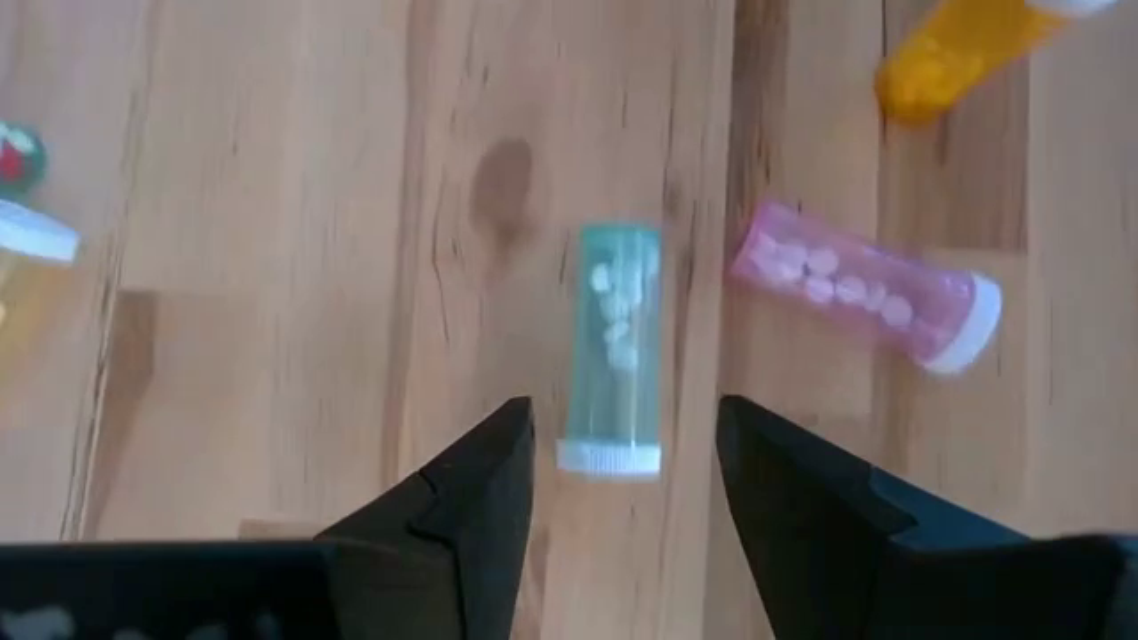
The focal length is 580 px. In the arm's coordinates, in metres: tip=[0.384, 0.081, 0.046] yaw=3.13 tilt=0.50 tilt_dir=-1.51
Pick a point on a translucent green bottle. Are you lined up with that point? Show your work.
Translucent green bottle: pixel (610, 443)
Going straight down, the gripper lands at: (626, 412)
Error right in the image ≈ -0.004 m
Error up in the image ≈ -0.008 m
Image right, in the arm's axes = (cos(yaw), sin(yaw)) = (cos(3.13), sin(3.13)) = (-1.000, 0.012)
Image up, in the arm's axes = (-sin(yaw), cos(yaw)) = (-0.012, -1.000)
Move = error right * image right + error up * image up = -0.004 * (-1.000, 0.012) + (-0.008) * (-0.012, -1.000) = (0.004, 0.008) m
Goal = tip + move = (0.384, 0.081) + (0.004, 0.008) = (0.388, 0.089) m
Distance to move = sqrt(0.004^2 + 0.008^2) = 0.009 m
Lined up (within 0.02 m)? 0.009 < 0.02, so yes
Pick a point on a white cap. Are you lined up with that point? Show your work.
White cap: pixel (962, 352)
Going straight down, the gripper lands at: (626, 412)
Error right in the image ≈ 0.083 m
Error up in the image ≈ 0.015 m
Image right, in the arm's axes = (cos(yaw), sin(yaw)) = (cos(3.13), sin(3.13)) = (-1.000, 0.012)
Image up, in the arm's axes = (-sin(yaw), cos(yaw)) = (-0.012, -1.000)
Move = error right * image right + error up * image up = 0.083 * (-1.000, 0.012) + 0.015 * (-0.012, -1.000) = (-0.083, -0.014) m
Goal = tip + move = (0.384, 0.081) + (-0.083, -0.014) = (0.301, 0.067) m
Distance to move = sqrt((-0.083)^2 + (-0.014)^2) = 0.084 m
Lined up (within 0.02 m)? 0.084 >= 0.02, so no
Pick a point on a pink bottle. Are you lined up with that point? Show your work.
Pink bottle: pixel (921, 304)
Going straight down, the gripper lands at: (626, 412)
Error right in the image ≈ 0.082 m
Error up in the image ≈ 0.030 m
Image right, in the arm's axes = (cos(yaw), sin(yaw)) = (cos(3.13), sin(3.13)) = (-1.000, 0.012)
Image up, in the arm's axes = (-sin(yaw), cos(yaw)) = (-0.012, -1.000)
Move = error right * image right + error up * image up = 0.082 * (-1.000, 0.012) + 0.030 * (-0.012, -1.000) = (-0.082, -0.029) m
Goal = tip + move = (0.384, 0.081) + (-0.082, -0.029) = (0.302, 0.052) m
Distance to move = sqrt((-0.082)^2 + (-0.029)^2) = 0.087 m
Lined up (within 0.02 m)? 0.087 >= 0.02, so no
